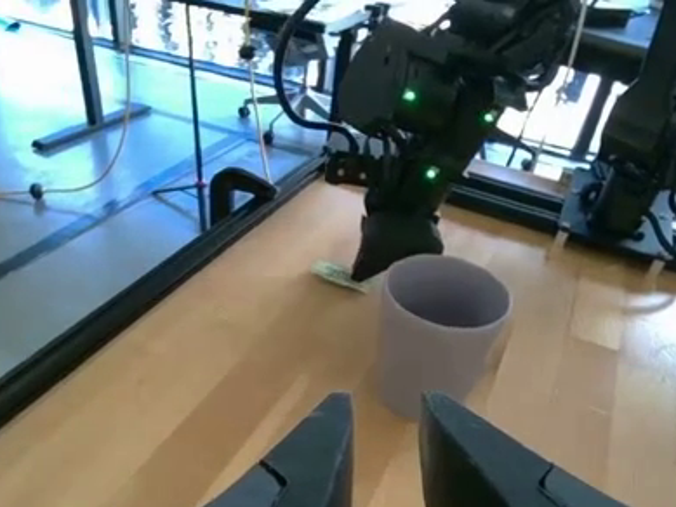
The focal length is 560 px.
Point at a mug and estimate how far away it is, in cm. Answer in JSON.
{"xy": [440, 330], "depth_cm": 36.6}
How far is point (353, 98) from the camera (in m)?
0.432
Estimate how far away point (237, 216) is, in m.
0.612
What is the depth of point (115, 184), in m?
2.525
